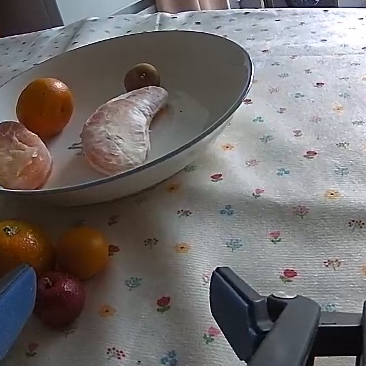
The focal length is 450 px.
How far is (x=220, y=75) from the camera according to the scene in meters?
0.302

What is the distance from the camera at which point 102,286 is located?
20.5 cm

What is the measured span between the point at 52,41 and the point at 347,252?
1.587 feet

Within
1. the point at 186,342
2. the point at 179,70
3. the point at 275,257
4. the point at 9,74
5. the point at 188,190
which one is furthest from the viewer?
the point at 9,74

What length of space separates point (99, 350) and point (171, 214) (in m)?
0.085

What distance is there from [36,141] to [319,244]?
181 mm

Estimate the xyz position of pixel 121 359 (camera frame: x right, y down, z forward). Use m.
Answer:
(-0.023, 0.072, 0.171)

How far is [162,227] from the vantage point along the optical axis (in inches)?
9.03

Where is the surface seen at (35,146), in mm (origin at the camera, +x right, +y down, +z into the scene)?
(-92, -23, 267)

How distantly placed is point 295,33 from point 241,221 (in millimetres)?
254

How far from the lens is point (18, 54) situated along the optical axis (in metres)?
0.537

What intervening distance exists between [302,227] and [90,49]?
0.812ft

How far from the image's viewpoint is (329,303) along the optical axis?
174 mm

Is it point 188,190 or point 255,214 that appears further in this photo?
point 188,190

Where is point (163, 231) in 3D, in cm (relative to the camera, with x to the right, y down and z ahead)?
(-1.0, 2.5, 22.7)

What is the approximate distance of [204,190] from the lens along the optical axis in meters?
0.247

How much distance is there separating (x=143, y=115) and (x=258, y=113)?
0.257 ft

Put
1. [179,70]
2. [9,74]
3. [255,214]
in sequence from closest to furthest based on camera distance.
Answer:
1. [255,214]
2. [179,70]
3. [9,74]

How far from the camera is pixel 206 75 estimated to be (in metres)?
0.315

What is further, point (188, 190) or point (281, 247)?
point (188, 190)

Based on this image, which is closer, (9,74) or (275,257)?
(275,257)

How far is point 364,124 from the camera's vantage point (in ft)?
0.864

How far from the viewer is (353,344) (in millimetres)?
86
